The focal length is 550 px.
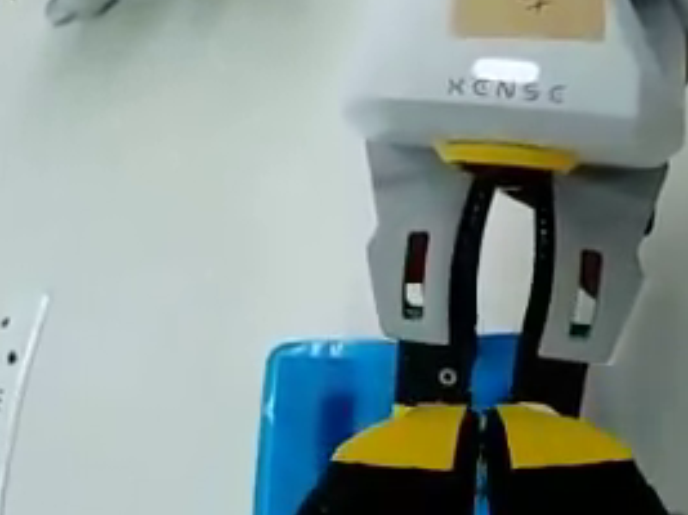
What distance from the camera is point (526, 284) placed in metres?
0.270

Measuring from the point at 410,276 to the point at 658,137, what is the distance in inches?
3.51

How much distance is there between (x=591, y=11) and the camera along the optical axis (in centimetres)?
7.4

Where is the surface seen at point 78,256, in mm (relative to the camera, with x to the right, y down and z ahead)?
(-196, 7, 366)

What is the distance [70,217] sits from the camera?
1.283ft

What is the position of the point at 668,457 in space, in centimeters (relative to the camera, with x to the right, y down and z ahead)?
(13.8, 9.8, 20.3)

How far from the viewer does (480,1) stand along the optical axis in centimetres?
8.0

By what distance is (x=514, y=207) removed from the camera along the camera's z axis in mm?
296

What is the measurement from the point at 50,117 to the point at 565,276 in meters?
0.518

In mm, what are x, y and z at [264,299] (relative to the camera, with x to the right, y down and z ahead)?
(-46, 25, 307)

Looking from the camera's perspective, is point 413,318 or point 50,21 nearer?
point 413,318

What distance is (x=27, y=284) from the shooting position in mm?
364

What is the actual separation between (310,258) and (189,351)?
0.294 ft

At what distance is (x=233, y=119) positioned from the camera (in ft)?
1.313

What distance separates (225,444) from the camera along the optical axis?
0.266 meters

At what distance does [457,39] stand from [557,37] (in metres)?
0.017

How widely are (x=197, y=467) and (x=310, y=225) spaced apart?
0.511ft

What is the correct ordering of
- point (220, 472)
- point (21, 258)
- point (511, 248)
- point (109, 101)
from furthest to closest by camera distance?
point (109, 101)
point (21, 258)
point (511, 248)
point (220, 472)

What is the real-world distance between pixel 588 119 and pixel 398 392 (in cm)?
11.3

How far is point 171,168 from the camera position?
389mm

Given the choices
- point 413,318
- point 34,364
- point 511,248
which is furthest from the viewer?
point 34,364

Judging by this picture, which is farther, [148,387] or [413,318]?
[148,387]

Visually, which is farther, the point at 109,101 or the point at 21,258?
the point at 109,101
